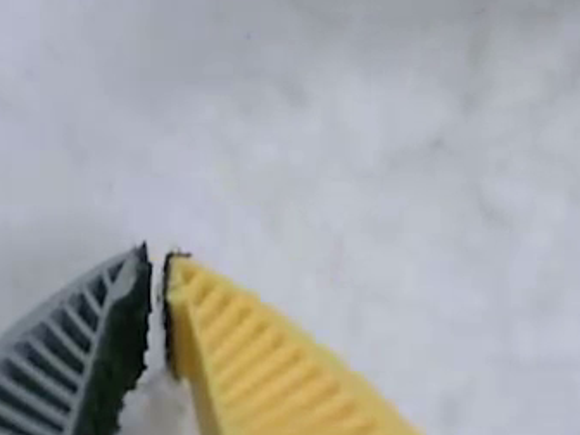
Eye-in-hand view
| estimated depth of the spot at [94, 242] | 17 centimeters. |
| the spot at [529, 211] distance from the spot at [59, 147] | 10 centimeters. |
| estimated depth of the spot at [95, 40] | 18 centimeters. |
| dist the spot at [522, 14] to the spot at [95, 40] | 10 centimeters. |
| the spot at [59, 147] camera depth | 17 centimeters. |
